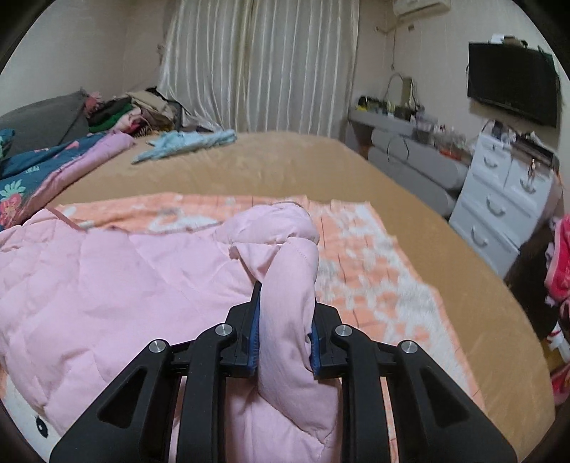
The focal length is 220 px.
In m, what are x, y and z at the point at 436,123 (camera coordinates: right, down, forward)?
(1.330, -0.958, 1.364)

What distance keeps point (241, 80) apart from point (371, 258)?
96.51 inches

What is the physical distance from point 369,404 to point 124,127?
80.54 inches

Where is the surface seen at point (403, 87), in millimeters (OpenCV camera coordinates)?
(1323, -1612, 1736)

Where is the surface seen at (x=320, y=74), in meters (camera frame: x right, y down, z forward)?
(0.424, -1.814, 1.995)

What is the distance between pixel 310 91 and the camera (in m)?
2.110

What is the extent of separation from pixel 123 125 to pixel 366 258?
6.479 ft

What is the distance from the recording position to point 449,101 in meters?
1.165

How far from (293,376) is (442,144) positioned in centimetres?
181.7

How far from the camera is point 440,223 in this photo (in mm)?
483

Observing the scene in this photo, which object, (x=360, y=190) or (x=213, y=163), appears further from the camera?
(x=213, y=163)

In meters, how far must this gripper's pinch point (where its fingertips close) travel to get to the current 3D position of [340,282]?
0.184

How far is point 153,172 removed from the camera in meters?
0.663

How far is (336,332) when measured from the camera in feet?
0.236

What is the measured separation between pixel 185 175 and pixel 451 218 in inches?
54.89

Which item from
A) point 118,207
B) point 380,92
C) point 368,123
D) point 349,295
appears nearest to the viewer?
point 349,295

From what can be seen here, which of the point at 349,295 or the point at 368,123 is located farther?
the point at 368,123

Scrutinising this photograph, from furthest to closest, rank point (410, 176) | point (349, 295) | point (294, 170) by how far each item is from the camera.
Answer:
point (410, 176) > point (294, 170) > point (349, 295)

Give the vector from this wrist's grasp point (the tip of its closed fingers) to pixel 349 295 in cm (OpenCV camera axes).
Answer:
(8.7, 4.5, 14.6)

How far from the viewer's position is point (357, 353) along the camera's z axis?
0.061 metres

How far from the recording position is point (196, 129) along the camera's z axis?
2.018 m

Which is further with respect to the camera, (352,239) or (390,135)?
(390,135)

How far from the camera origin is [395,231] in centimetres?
42.5

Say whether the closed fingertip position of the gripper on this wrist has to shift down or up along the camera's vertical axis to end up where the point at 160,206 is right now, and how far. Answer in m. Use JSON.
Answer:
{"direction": "up", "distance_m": 0.099}

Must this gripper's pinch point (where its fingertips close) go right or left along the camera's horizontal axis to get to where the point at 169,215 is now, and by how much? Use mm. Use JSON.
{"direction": "left", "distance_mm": 242}

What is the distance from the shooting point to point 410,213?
1.688 ft

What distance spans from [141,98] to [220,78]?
89.9 centimetres
